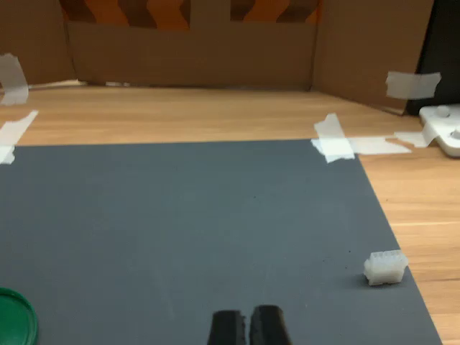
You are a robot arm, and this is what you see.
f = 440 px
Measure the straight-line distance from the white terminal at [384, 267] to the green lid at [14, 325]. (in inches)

Estimated: 10.3 in.

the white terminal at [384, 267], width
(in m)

Looks like 0.031 m.

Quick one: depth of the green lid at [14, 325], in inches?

11.7 in.

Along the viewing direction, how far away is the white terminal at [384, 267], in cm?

31.7 cm, roughly.

